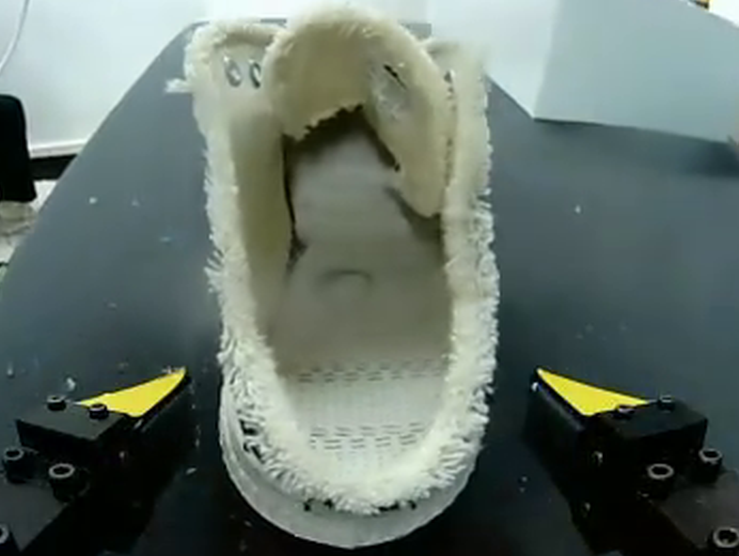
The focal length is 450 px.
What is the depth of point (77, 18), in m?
1.304
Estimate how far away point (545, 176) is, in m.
0.279
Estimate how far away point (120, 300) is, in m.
0.167
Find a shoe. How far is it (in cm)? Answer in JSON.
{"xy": [342, 122], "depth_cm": 17.0}
